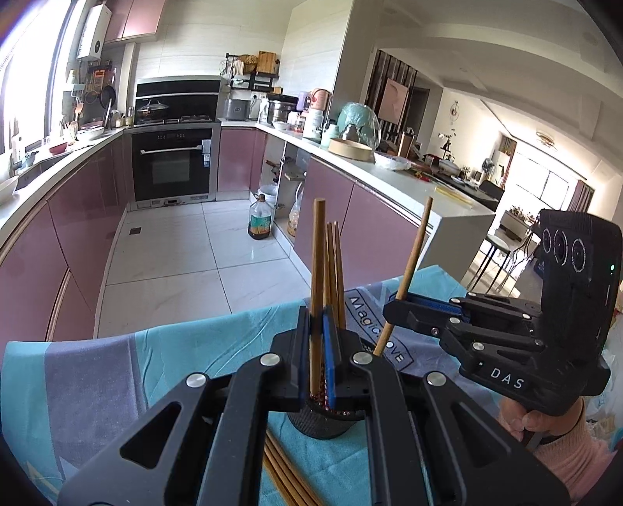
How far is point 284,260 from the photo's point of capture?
167.1 centimetres

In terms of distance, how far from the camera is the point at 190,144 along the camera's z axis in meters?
1.769

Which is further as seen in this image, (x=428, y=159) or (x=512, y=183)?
(x=512, y=183)

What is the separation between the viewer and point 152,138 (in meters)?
1.550

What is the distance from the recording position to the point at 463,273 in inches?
41.43

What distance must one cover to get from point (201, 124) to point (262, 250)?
1263 millimetres

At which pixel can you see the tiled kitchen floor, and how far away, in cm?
(175, 252), 150.0 cm

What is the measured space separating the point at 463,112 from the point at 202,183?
181.61 inches

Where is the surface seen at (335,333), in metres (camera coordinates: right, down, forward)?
(0.009, 0.033, 0.094)

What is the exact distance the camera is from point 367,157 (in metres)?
1.059

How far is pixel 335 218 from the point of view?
1135mm

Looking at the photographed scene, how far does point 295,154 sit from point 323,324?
1601 millimetres

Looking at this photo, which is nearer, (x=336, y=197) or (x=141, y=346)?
(x=141, y=346)

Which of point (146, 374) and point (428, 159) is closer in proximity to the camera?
point (146, 374)

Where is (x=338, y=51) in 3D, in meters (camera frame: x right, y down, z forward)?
(0.173, -1.461, 1.286)

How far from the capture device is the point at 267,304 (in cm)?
131.0

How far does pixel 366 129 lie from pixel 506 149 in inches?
188.75

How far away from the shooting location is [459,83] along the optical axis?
2.743m
